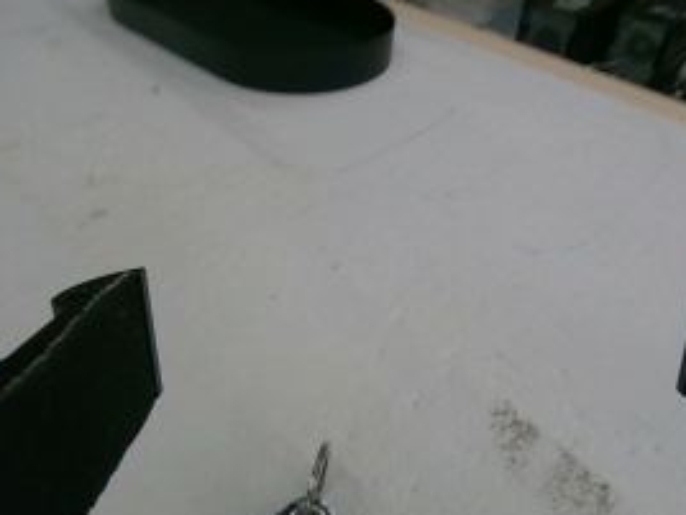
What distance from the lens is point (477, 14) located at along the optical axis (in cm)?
259.7

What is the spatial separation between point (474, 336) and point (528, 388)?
0.030m

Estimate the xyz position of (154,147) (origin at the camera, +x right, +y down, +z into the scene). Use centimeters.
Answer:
(-11.3, -6.6, 33.9)

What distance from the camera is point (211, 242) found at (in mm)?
274

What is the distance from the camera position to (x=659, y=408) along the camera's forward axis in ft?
0.676

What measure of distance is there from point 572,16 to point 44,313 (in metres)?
1.624

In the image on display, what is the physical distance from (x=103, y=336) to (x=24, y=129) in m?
0.333

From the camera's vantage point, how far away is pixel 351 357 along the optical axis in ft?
0.731

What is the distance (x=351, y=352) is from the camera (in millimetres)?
224

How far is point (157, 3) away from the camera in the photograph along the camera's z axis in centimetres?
52.7

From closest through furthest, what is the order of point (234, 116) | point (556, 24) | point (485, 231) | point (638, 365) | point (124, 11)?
point (638, 365) → point (485, 231) → point (234, 116) → point (124, 11) → point (556, 24)

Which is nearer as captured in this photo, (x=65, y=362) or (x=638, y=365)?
(x=65, y=362)

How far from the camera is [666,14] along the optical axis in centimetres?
155.3

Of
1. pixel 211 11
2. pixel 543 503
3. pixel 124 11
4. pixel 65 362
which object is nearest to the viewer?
pixel 65 362

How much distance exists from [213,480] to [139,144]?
227mm

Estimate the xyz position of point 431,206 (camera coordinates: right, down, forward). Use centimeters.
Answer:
(4.8, -2.8, 30.0)

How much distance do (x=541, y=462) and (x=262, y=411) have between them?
0.328 ft

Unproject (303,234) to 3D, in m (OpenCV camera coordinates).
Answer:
(-0.019, -0.011, 0.279)

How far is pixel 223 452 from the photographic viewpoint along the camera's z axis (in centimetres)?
19.1

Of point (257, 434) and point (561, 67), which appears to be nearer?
point (257, 434)

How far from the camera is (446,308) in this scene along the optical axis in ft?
0.797

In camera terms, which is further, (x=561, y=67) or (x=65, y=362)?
(x=561, y=67)

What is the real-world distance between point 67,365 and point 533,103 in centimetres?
38.9
